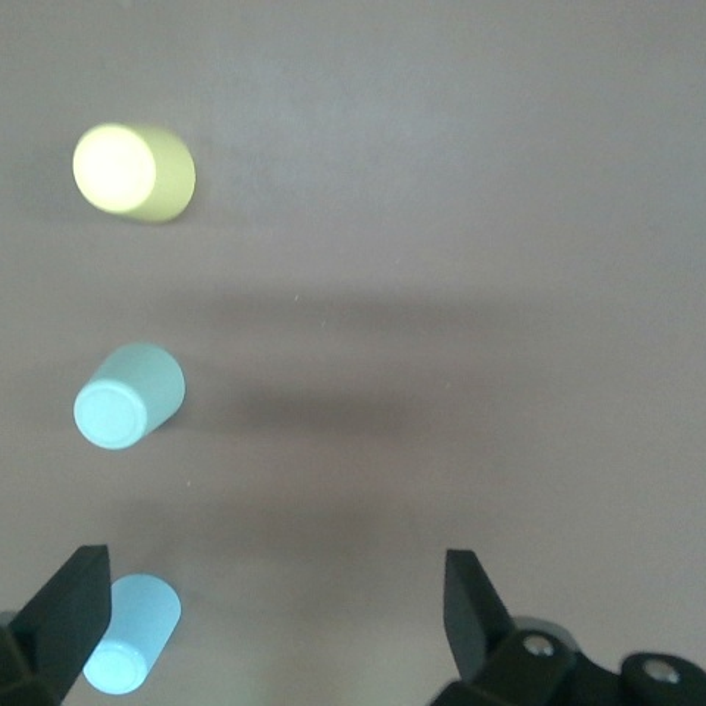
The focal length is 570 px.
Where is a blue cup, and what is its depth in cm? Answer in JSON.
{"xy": [136, 389], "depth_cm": 42.9}
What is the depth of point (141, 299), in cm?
49.1
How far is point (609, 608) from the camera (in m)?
0.56
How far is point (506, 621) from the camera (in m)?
0.12
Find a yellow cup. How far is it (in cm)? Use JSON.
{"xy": [133, 169], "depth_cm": 38.0}
